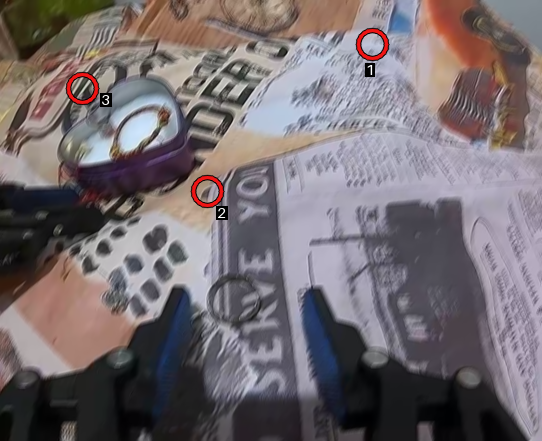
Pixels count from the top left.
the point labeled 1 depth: 307 mm
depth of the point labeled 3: 269 mm
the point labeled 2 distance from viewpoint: 165 mm
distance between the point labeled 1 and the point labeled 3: 313 mm
